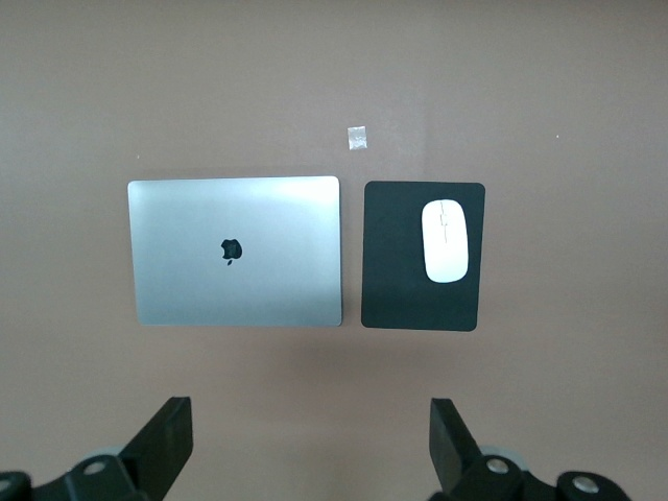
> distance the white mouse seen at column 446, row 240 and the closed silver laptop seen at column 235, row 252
Approximately 292 millimeters
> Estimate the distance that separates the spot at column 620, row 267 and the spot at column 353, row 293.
Approximately 366 millimeters
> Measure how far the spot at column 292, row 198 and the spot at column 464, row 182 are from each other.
Approximately 235 millimeters
